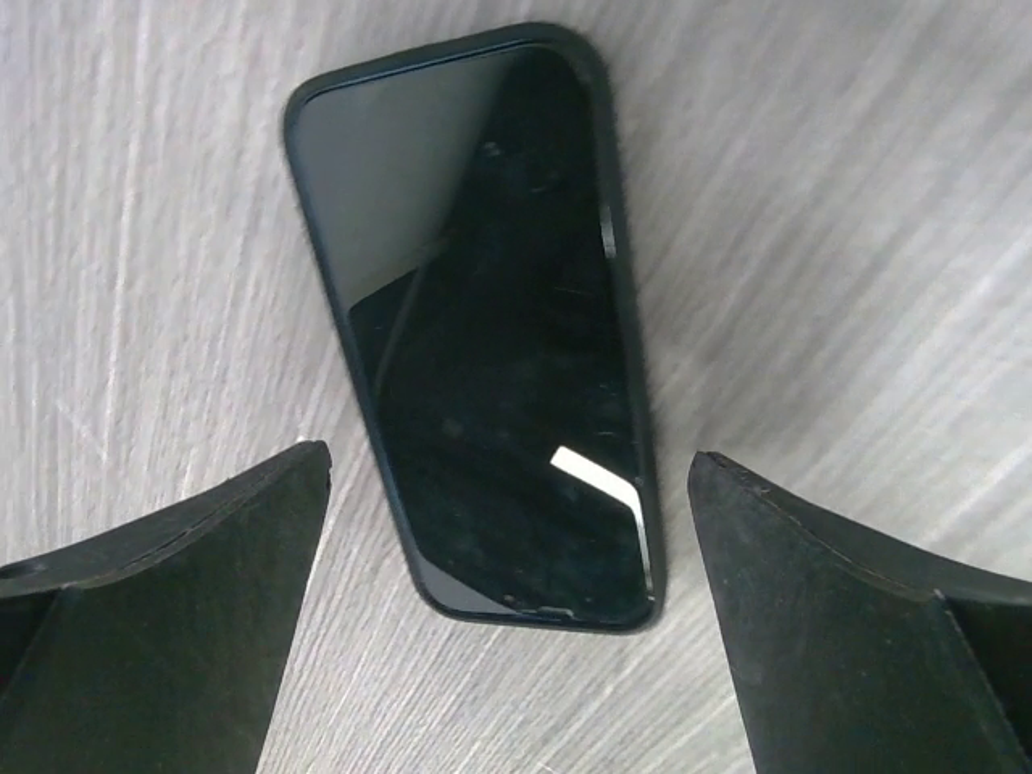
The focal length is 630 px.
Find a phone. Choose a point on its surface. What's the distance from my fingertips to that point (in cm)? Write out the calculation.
Where the fingertips would meet: pixel (506, 462), depth ≈ 14.9 cm
Phone: pixel (457, 170), depth ≈ 13.7 cm
Forward = object depth - fingertip depth = 13.7 - 14.9 = -1.2 cm
Right of the fingertips ≈ -1.1 cm
Down from the fingertips ≈ -6.5 cm
Total distance = sqrt(forward^2 + right^2 + down^2) = sqrt((-1.2)^2 + (-1.1)^2 + (-6.5)^2) = 6.7 cm
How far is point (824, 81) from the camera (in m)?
0.12
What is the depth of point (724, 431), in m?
0.15
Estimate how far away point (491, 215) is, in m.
0.14
